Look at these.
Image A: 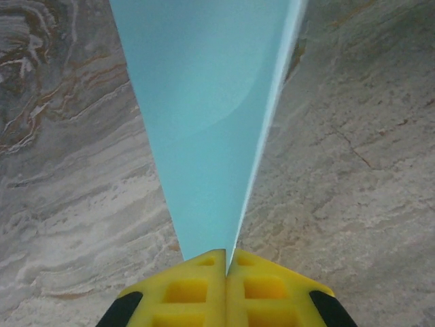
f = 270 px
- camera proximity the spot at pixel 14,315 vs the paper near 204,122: The paper near 204,122
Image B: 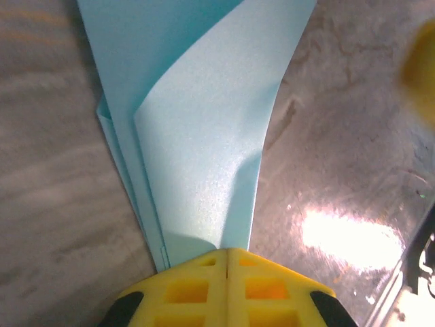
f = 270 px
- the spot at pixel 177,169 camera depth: 3 inches
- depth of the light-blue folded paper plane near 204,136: 3 inches
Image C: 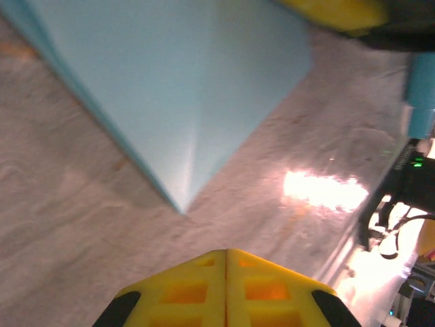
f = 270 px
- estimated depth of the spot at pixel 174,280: 3 inches
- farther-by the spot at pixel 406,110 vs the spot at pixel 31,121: 8 inches
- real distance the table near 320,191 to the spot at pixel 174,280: 6 inches
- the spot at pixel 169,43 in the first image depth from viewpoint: 4 inches
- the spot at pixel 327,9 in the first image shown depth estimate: 4 inches
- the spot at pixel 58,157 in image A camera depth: 5 inches
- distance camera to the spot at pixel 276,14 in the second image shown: 3 inches
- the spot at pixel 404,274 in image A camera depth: 4 inches
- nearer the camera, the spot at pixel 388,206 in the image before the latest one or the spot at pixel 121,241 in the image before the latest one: The spot at pixel 121,241 in the image before the latest one
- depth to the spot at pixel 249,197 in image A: 4 inches
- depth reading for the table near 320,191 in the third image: 7 inches
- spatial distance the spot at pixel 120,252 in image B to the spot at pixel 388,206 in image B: 8 inches
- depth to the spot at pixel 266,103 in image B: 4 inches
